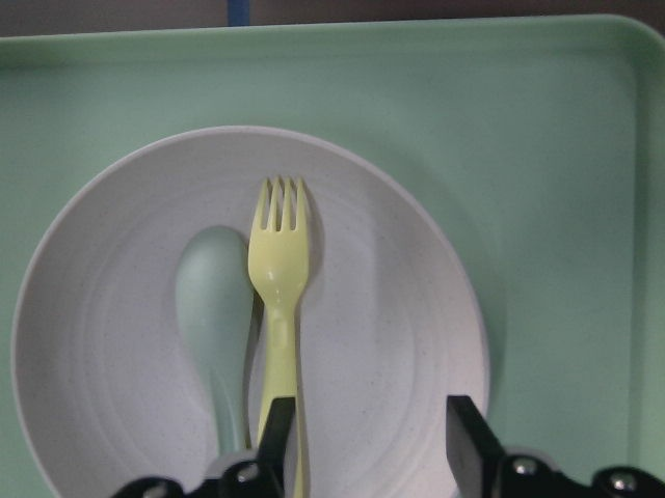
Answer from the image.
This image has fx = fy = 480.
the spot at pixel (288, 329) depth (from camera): 20.5 centimetres.
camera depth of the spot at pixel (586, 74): 20.1 centimetres.
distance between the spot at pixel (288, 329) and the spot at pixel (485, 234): 9.4 centimetres.
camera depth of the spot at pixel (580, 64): 20.1 centimetres.
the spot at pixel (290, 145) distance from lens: 18.9 centimetres.
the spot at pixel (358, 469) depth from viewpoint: 21.4 centimetres.
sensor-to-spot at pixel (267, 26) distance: 20.6 centimetres.
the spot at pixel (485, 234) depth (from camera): 20.8 centimetres.
